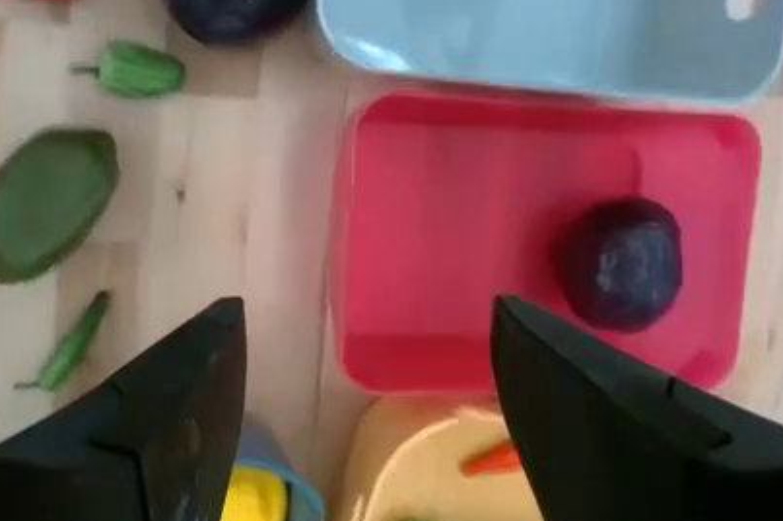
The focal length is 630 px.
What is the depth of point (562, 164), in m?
0.33
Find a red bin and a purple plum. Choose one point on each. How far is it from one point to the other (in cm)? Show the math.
Red bin: at (459, 197), depth ≈ 32.7 cm
Purple plum: at (620, 261), depth ≈ 28.8 cm
Gap across the image ≈ 7.2 cm
Depth gap = 32.7 - 28.8 = 3.9 cm
Distance = √(gap across the image² + depth gap²) = √(7.2² + 3.9²) = 8.2 cm
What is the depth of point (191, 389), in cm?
7.3
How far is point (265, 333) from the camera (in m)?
0.32
